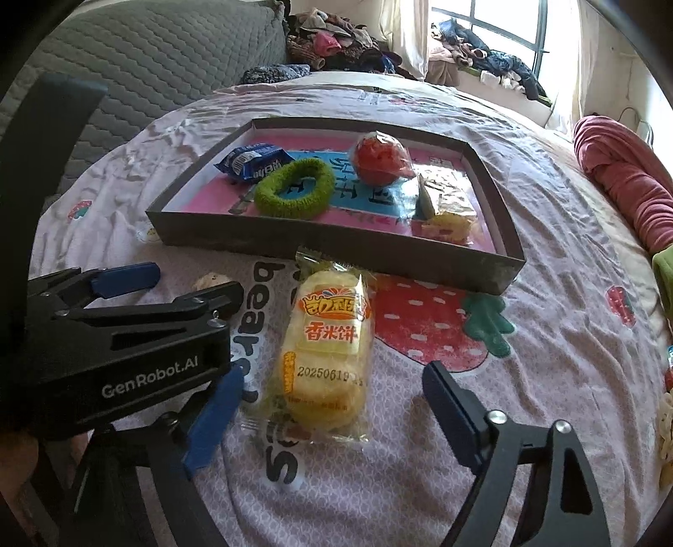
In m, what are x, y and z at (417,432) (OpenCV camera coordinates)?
(0.039, 0.065, 0.104)

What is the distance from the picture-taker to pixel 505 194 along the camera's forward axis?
241 mm

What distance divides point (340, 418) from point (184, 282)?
0.476 feet

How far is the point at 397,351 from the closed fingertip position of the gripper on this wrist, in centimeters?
3.5

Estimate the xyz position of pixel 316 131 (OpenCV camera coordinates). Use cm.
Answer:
(-2.5, -22.3, 30.3)

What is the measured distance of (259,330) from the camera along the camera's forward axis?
148 millimetres

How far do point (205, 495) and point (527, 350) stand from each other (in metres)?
0.200

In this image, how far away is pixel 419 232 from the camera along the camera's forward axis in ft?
0.638

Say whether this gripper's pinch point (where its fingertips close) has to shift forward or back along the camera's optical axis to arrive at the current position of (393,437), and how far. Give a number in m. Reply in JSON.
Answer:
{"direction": "back", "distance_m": 0.026}

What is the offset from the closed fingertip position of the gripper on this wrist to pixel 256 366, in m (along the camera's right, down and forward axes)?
(-0.042, 0.002, 0.001)

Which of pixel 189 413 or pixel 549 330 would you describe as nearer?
pixel 189 413

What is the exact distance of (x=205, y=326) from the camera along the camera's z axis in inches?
3.32

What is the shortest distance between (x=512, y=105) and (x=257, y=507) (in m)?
3.042

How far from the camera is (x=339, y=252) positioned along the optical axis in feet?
0.549

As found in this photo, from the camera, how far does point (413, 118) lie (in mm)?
366

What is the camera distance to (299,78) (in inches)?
35.28

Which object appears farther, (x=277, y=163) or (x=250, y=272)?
(x=277, y=163)

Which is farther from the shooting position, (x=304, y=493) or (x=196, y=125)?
(x=196, y=125)

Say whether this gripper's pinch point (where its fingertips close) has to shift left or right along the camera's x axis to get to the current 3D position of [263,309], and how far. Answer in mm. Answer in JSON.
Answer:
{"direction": "left", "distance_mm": 46}

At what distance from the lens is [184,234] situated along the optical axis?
0.182 metres

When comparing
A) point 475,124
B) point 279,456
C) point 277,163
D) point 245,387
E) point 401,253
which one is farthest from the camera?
point 475,124

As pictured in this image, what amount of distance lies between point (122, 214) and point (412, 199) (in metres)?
0.323

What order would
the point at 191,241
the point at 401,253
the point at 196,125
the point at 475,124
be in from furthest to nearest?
the point at 475,124 > the point at 196,125 > the point at 191,241 > the point at 401,253

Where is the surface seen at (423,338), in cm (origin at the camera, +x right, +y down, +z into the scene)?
(5.2, 2.6, 14.2)

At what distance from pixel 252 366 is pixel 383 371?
0.070 m

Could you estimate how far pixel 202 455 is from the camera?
2.43 inches

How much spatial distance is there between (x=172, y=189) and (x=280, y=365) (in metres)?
0.209
